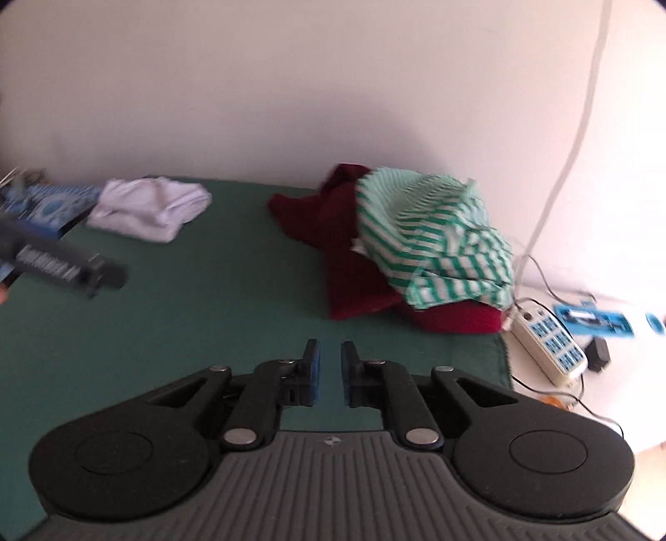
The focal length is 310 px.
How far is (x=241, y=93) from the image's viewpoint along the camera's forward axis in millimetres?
519

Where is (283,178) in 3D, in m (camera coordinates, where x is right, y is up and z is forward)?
(-0.102, 0.192, 0.618)

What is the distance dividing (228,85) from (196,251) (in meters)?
0.352

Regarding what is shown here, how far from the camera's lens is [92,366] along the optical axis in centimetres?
25.0

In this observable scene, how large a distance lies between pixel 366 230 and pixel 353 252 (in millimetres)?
35

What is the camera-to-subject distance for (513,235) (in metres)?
0.583

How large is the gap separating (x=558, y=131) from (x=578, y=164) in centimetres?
8.6

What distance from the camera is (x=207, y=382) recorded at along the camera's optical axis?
3.11 inches

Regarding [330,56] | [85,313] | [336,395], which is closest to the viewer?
[336,395]

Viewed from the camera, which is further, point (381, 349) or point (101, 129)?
point (101, 129)

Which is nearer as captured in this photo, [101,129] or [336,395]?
[336,395]

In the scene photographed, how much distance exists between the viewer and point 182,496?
0.121 feet

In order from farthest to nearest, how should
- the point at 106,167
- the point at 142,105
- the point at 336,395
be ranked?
the point at 106,167 > the point at 142,105 > the point at 336,395

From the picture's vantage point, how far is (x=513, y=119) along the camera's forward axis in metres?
0.449

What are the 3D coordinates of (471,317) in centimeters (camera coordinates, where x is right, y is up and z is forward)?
(15.3, -5.1, 31.7)

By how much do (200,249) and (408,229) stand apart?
0.964 ft

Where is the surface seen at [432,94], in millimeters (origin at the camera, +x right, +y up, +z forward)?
(174, 311, 462)

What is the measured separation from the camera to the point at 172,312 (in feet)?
1.071

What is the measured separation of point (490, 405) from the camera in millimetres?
70

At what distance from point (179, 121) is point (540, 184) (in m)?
0.777

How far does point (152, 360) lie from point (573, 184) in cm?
76.5

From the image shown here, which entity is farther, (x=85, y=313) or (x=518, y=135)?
(x=518, y=135)

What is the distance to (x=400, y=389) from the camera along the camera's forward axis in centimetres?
7.8
